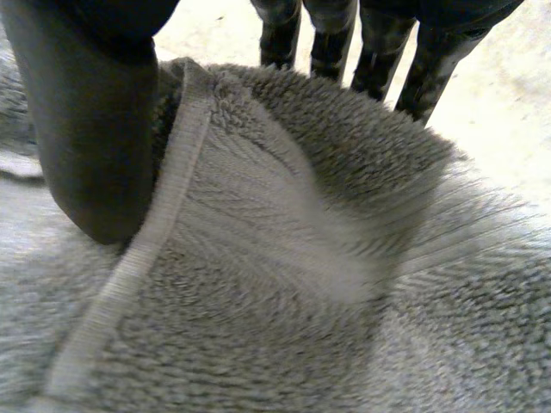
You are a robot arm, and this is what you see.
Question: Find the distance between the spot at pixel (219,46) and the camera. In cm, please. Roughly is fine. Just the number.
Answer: 69

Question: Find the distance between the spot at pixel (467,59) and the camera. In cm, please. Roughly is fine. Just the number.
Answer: 52

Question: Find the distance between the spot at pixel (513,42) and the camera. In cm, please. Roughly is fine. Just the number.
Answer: 49

